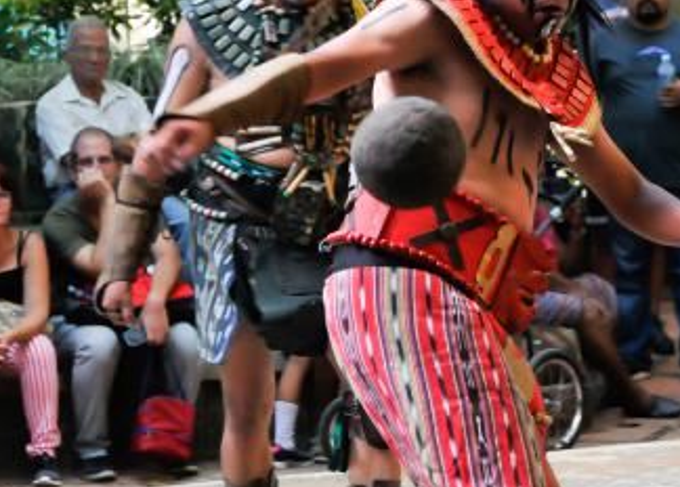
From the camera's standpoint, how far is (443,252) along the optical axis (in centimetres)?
522

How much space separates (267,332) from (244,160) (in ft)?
1.48

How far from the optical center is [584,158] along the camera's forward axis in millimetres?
5643

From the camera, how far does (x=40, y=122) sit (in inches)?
443

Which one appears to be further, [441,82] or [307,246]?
[307,246]

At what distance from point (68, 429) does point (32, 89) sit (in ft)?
6.32

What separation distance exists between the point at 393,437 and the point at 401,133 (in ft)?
2.81

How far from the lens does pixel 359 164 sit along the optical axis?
467 cm

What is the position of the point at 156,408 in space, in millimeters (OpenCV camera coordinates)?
(-688, 617, 10166)

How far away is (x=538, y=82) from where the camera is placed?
214 inches

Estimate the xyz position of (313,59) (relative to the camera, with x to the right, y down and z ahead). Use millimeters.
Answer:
(-49, -342, 5061)

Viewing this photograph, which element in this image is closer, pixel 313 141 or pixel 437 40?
pixel 437 40

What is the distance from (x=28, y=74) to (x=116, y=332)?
6.29ft

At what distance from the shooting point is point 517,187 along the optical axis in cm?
539

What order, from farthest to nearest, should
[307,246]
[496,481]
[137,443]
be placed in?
[137,443]
[307,246]
[496,481]

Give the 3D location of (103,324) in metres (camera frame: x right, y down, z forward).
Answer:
(-0.91, 0.31, 10.41)

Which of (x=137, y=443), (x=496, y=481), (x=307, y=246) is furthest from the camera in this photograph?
(x=137, y=443)

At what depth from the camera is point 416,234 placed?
17.1ft

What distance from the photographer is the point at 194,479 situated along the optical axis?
10.2 metres

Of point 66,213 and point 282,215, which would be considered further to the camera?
point 66,213

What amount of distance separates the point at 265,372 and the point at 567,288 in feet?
12.8

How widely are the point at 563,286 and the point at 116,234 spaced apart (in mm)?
5398

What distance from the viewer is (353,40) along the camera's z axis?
5171 millimetres
